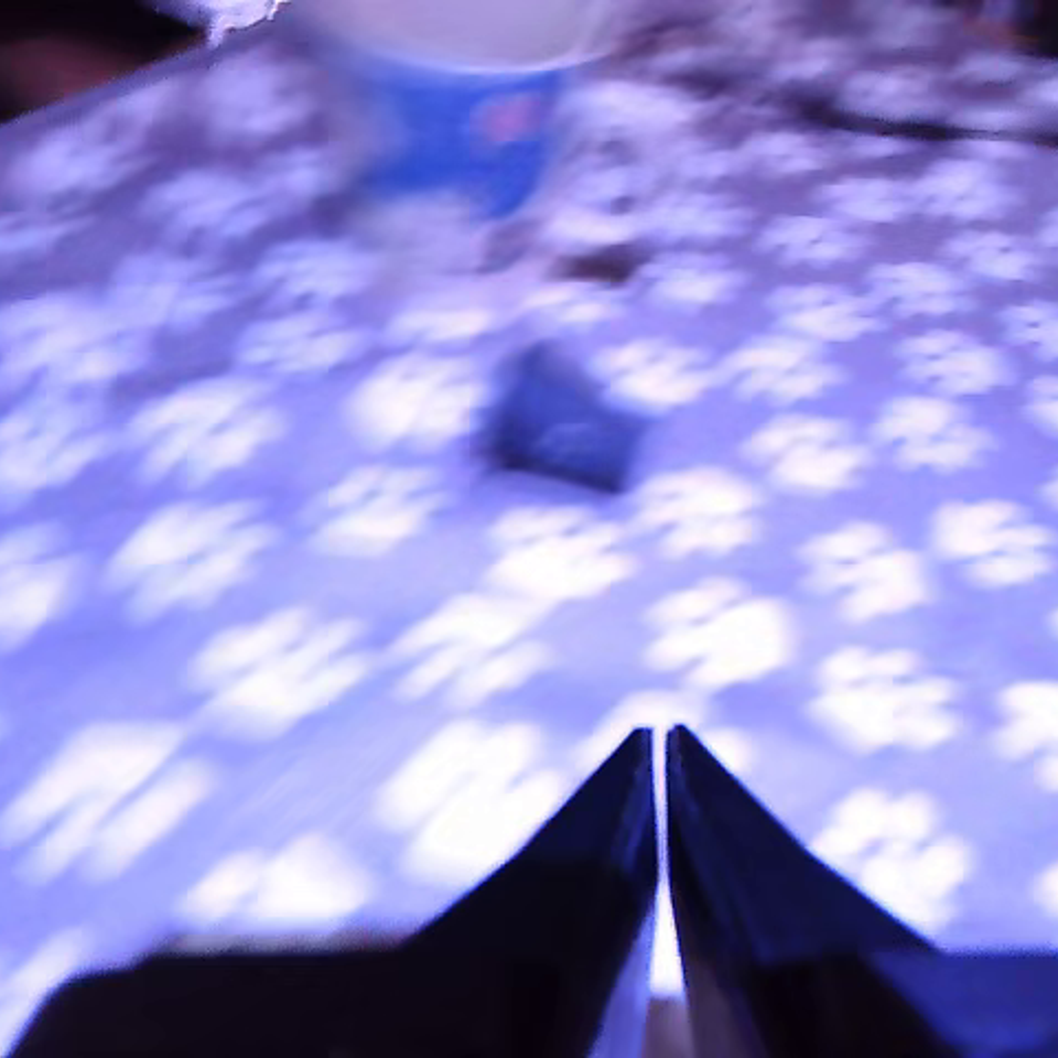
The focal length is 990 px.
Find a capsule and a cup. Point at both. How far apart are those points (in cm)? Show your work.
Capsule: at (563, 422), depth ~ 25.8 cm
Cup: at (459, 89), depth ~ 26.1 cm
Gap across the image ~ 9.1 cm
Depth gap = 26.1 - 25.8 = 0.3 cm
Total distance = sqrt(gap across the image**2 + depth gap**2) = sqrt(9.1**2 + 0.3**2) = 9.1 cm
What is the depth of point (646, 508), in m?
0.27
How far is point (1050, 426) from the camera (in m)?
0.32
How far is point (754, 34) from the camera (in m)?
0.45
